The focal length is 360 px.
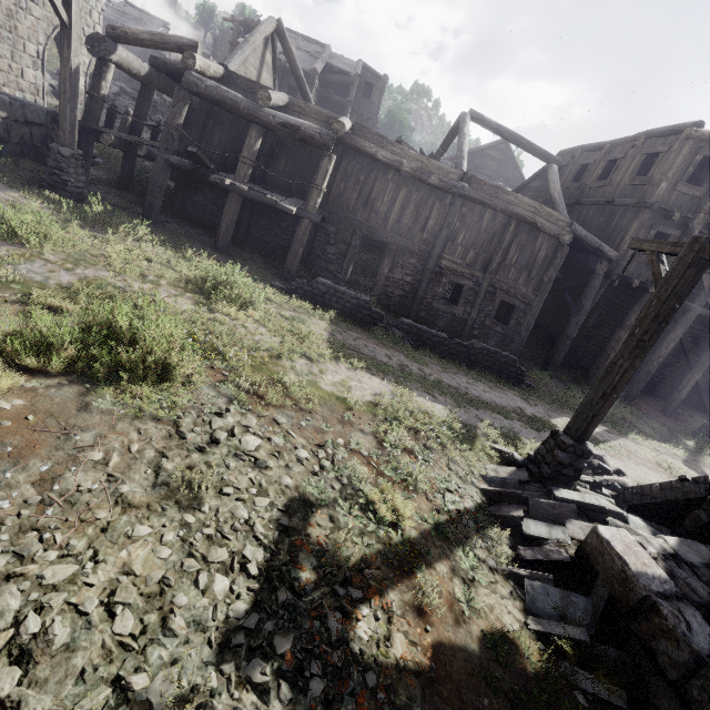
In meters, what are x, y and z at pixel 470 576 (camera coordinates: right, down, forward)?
(1.40, 2.67, 4.28)

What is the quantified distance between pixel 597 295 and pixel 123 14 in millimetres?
55671

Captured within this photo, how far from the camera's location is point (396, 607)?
11.6 ft

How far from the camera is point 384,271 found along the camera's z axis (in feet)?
46.7

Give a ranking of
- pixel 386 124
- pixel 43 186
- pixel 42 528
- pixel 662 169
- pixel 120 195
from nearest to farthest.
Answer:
pixel 42 528 < pixel 43 186 < pixel 120 195 < pixel 662 169 < pixel 386 124

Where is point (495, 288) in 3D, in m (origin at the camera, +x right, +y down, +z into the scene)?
(5.81, -2.73, 14.69)

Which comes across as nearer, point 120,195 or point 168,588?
point 168,588

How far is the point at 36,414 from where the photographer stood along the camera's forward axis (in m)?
3.72

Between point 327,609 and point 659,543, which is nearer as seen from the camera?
point 327,609

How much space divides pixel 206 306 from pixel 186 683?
20.6 ft

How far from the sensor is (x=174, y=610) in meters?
2.77

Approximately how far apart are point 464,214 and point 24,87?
17.1 m

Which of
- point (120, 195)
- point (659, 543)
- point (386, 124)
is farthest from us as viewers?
point (386, 124)

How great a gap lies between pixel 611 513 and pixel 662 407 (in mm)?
18007

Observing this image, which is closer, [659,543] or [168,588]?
[168,588]

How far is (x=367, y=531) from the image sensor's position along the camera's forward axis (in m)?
4.21

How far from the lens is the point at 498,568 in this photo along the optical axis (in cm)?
458

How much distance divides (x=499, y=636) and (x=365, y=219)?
12.8 meters

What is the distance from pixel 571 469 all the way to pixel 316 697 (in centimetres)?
554

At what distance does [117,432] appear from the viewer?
3959mm

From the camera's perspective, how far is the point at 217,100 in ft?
33.6

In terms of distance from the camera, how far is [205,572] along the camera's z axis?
308cm

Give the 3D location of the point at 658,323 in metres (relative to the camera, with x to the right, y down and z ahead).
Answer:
(4.62, -0.48, 5.40)
